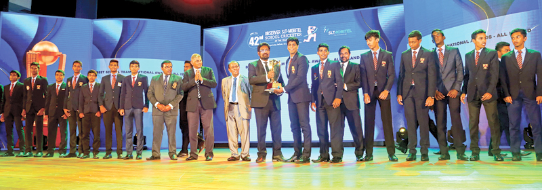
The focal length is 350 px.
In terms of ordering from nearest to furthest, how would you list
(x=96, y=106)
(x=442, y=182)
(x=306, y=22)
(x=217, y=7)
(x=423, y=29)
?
(x=442, y=182) < (x=96, y=106) < (x=423, y=29) < (x=306, y=22) < (x=217, y=7)

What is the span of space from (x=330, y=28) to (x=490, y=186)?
511cm

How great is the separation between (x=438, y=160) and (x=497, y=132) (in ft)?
2.17

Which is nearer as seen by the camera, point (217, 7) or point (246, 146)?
point (246, 146)

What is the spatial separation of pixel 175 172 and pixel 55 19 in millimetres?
5846

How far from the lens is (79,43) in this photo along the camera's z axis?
7.05 m

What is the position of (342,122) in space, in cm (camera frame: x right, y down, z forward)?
(78, 30, 382)

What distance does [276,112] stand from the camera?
388 centimetres

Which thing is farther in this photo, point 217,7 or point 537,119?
point 217,7

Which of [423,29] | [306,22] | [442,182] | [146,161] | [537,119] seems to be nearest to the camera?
[442,182]

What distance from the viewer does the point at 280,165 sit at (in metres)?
3.35

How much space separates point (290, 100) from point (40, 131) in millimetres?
4120

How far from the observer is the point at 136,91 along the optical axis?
451 centimetres

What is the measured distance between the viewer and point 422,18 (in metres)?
5.79

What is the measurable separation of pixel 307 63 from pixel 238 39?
3.76 meters

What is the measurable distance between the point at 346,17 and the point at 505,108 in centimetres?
324

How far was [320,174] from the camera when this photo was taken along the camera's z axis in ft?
8.17

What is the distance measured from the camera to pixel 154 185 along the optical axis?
6.74ft

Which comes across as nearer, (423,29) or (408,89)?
(408,89)

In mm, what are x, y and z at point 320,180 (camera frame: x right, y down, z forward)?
(310, 537, 2197)

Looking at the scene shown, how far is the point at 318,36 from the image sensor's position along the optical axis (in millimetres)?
6691

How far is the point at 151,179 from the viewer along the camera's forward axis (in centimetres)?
234

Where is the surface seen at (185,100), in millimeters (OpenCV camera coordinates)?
(-1211, 72, 4918)
